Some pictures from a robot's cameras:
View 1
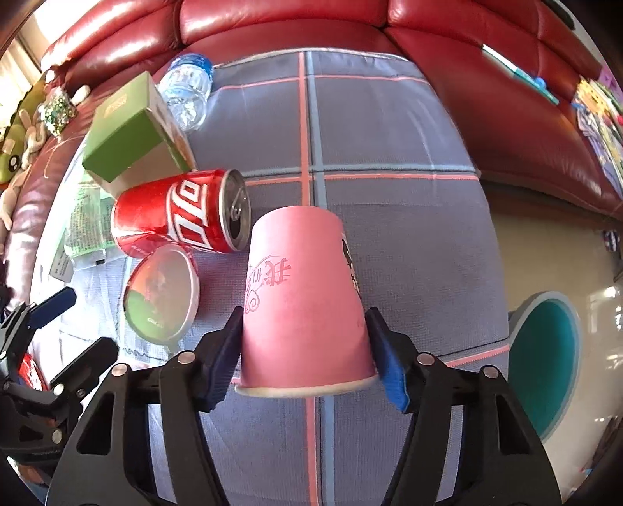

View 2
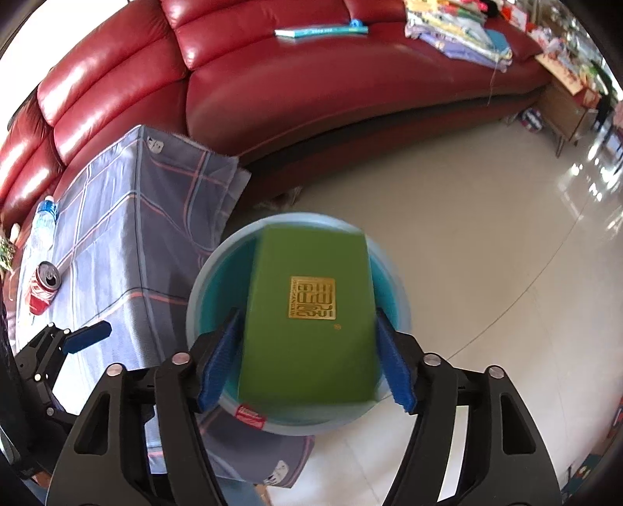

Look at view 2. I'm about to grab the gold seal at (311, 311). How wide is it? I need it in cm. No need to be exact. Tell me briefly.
To fit around the gold seal at (311, 311), the fingers should spread 2cm.

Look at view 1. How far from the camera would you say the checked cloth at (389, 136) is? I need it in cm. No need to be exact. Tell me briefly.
Relative to the camera, the checked cloth at (389, 136) sits at a depth of 19cm.

